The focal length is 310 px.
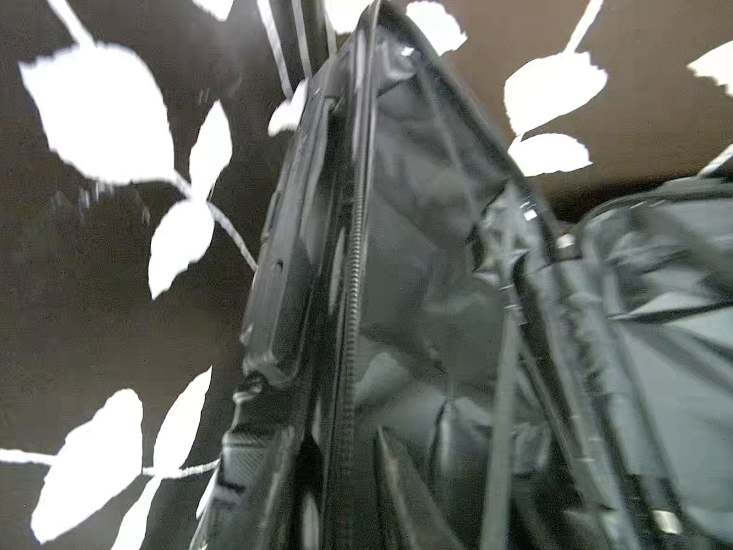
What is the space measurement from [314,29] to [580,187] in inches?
18.19

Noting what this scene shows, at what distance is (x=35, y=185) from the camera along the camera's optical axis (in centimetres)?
15.6

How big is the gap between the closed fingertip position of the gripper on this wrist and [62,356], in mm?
218

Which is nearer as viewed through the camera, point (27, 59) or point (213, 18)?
point (27, 59)

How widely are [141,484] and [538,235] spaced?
1.461 ft

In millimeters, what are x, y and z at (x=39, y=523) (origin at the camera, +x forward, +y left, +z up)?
(197, 231, -165)

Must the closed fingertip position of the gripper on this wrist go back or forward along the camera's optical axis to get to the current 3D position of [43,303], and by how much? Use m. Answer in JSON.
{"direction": "forward", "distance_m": 0.076}

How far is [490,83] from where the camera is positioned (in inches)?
16.99

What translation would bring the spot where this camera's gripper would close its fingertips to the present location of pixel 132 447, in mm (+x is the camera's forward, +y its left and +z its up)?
(170, 206, -101)

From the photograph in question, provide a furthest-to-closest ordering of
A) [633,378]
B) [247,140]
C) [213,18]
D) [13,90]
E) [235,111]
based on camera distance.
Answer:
[247,140]
[235,111]
[633,378]
[213,18]
[13,90]

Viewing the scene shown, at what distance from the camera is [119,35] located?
183 mm

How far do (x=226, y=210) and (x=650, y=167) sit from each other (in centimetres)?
57.6

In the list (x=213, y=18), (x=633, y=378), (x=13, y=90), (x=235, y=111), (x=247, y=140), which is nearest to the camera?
(x=13, y=90)

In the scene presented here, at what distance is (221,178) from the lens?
1.009ft

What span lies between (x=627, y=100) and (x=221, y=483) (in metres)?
0.551

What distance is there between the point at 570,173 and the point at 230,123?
1.634ft

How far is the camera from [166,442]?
1.019ft

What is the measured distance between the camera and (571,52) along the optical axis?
385 mm

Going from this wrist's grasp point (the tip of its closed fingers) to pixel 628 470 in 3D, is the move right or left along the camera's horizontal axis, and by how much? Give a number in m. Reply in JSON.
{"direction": "right", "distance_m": 0.202}

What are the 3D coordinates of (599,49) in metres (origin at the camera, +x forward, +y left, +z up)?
(0.377, -0.263, 0.242)

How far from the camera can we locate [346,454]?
8.3 cm

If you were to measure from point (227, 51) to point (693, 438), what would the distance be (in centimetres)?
49.7

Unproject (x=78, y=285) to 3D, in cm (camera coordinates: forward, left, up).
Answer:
(18.9, 19.6, -0.7)

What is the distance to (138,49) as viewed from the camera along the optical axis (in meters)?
0.196

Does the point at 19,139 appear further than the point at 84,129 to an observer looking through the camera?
No

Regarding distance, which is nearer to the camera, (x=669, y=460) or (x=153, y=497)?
(x=669, y=460)

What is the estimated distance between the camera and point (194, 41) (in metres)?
0.238
